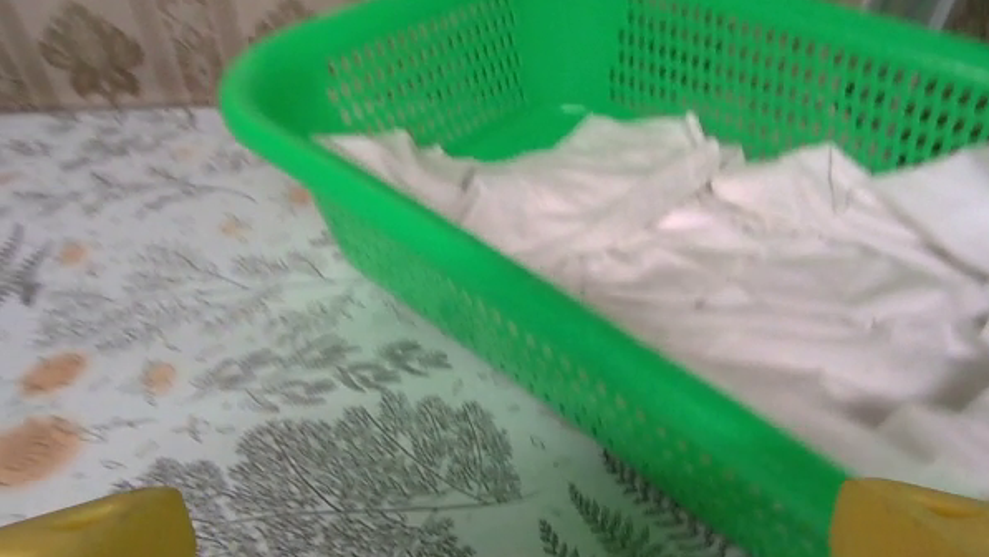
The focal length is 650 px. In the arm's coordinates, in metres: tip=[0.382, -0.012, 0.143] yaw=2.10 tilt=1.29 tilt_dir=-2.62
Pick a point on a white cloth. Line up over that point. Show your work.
White cloth: pixel (855, 302)
Where the gripper would land: below the image
Offset right in the image ≈ 0.144 m
Offset up in the image ≈ 0.138 m
Image right, in the arm's axes = (cos(yaw), sin(yaw)) = (cos(2.10), sin(2.10)) = (-0.505, 0.863)
Image up, in the arm's axes = (-sin(yaw), cos(yaw)) = (-0.863, -0.505)
Move = offset right * image right + offset up * image up = 0.144 * (-0.505, 0.863) + 0.138 * (-0.863, -0.505) = (-0.192, 0.055) m
Target = tip + move = (0.382, -0.012) + (-0.192, 0.055) = (0.190, 0.043) m
Distance to move = sqrt((-0.192)^2 + 0.055^2) = 0.200 m
Already lined up (within 0.02 m)? 0.200 >= 0.02, so no
